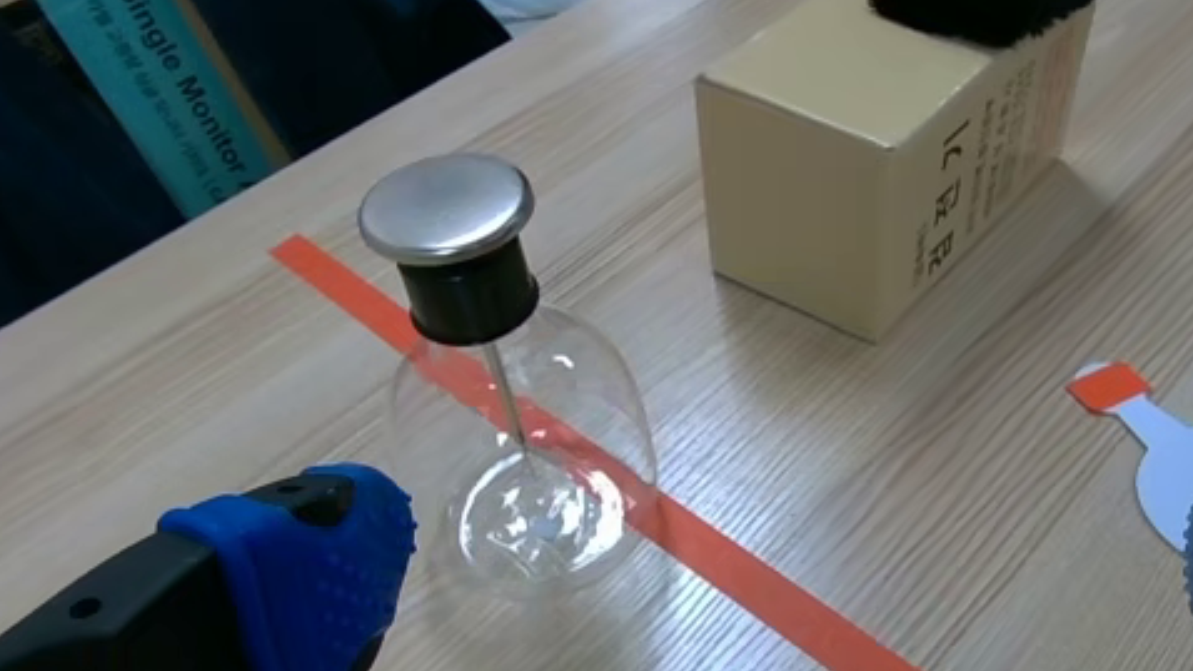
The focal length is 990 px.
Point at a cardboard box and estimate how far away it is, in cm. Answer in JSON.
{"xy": [869, 145], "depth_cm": 36.6}
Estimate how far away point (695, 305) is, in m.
0.464
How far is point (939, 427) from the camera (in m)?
0.408
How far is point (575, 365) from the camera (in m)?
0.328
